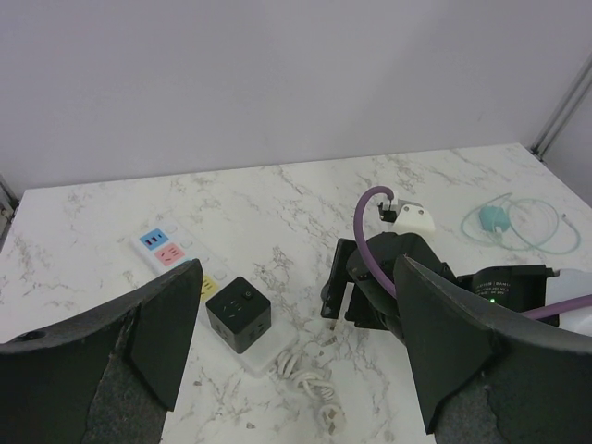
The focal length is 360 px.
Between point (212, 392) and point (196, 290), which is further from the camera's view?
point (212, 392)

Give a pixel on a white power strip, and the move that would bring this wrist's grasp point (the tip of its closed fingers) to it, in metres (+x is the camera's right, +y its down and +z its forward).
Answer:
(171,251), offset (-0.198, 0.025, 0.409)

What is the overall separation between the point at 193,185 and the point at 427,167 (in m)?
0.502

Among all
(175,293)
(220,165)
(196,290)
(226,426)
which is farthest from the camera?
(220,165)

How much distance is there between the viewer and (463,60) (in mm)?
696

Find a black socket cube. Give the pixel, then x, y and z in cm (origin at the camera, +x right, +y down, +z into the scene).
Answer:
(238, 315), at (-7.4, 10.9, 42.7)

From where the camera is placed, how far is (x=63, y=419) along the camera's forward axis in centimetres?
6.6

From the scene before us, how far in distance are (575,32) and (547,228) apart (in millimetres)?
393

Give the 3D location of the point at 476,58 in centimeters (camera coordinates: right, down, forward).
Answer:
(34.2, -32.0, 70.0)

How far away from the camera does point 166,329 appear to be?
0.111 meters

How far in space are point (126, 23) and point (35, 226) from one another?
36.7 centimetres

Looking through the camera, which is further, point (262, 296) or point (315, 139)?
point (315, 139)

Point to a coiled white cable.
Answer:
[310,374]

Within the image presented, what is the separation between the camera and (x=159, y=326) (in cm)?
10.6

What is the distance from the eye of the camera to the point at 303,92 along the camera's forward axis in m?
0.667

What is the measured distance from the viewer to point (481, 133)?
33.53 inches

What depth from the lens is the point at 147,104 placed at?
2.008ft

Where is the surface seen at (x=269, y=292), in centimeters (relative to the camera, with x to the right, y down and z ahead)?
(-4.9, 10.6, 55.5)

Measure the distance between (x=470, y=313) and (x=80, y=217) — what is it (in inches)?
27.14

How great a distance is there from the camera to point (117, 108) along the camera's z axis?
1.980 feet
